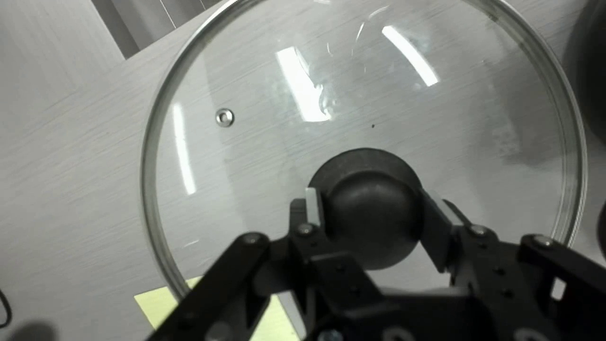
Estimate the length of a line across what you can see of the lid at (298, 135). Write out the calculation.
Actual span ≈ 23.8 cm
Edge pixels: (142, 157), (573, 97)
Apparent span = √((573 − 142)² + (157 − 97)²) = 435 px
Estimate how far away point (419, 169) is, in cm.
38.8
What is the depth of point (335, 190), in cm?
15.4
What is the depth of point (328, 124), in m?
0.384
